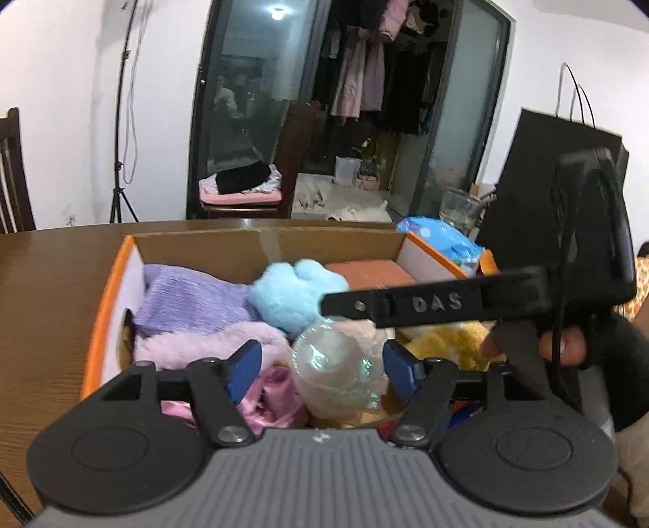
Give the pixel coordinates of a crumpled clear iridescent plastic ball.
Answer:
(338, 380)

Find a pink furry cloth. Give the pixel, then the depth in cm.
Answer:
(203,345), 17.9 cm

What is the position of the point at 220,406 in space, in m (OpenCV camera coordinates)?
(-0.027, 0.036, 0.071)

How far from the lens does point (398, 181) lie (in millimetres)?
3352

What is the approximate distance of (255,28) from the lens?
1271mm

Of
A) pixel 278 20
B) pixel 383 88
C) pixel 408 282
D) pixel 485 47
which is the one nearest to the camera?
pixel 408 282

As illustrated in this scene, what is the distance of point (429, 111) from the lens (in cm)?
281.5

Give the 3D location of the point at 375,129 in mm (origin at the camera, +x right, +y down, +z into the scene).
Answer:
(617, -1673, 3255)

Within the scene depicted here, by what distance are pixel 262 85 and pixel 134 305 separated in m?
1.727

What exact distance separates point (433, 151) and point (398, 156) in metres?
1.354

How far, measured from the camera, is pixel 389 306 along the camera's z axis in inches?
5.59

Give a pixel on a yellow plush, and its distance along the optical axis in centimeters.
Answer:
(450, 343), 22.0 centimeters

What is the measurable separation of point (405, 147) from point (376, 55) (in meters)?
1.148

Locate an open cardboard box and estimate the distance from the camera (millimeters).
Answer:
[259,242], 301 millimeters

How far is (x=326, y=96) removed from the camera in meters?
2.733

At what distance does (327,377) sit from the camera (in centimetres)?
13.5

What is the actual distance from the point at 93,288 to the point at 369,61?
307.5 cm

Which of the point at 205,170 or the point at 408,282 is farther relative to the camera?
the point at 205,170

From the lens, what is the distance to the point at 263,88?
4.998ft

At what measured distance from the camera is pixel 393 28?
5.792ft

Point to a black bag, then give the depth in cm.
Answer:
[539, 175], 42.4 cm

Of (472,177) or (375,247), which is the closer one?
(375,247)
